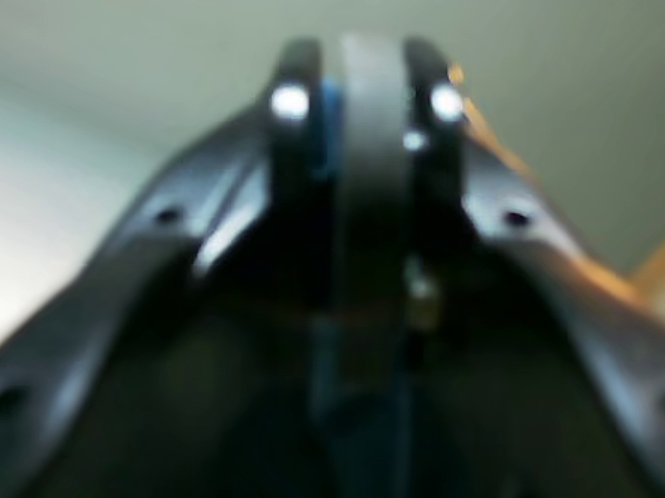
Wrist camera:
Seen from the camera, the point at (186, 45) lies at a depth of 540 millimeters.
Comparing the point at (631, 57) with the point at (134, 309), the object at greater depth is the point at (631, 57).
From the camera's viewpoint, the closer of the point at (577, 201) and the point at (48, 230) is the point at (48, 230).
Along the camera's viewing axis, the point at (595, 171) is 658 millimeters out.
